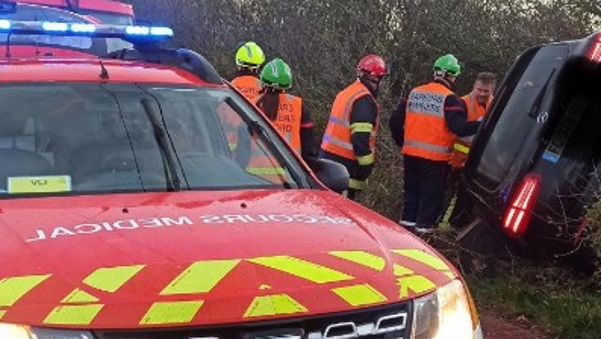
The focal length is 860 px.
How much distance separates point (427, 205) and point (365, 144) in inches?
35.5

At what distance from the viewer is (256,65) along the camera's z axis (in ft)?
25.8

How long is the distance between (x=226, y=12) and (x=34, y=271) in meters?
14.3

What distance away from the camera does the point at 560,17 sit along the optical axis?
9.69 meters

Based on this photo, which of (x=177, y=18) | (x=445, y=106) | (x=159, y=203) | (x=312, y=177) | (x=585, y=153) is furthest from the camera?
(x=177, y=18)

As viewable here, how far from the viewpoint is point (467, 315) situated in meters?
3.01

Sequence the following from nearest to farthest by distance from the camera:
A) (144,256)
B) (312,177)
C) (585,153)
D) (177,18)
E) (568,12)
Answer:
(144,256) < (312,177) < (585,153) < (568,12) < (177,18)

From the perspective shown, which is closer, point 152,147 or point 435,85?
point 152,147

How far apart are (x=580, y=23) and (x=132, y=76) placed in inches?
260

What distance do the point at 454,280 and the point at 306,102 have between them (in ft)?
31.0

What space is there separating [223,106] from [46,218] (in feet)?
4.73

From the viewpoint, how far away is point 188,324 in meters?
2.33

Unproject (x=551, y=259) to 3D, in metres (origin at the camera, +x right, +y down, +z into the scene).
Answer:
(1.82, 0.65, 6.37)

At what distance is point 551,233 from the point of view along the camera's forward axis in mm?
6083

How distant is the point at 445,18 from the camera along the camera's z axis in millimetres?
11413

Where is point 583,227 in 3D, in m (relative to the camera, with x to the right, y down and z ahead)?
(1.87, 0.39, 5.83)

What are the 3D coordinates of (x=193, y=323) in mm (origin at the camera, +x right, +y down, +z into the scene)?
(-295, 421, 2336)

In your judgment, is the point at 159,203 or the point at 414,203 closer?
the point at 159,203

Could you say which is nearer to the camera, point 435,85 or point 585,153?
point 585,153

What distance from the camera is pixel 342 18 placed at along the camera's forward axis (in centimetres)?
1311

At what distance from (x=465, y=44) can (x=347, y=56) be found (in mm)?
1923

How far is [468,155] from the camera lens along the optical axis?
6926 mm

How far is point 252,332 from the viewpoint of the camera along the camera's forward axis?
7.91 feet
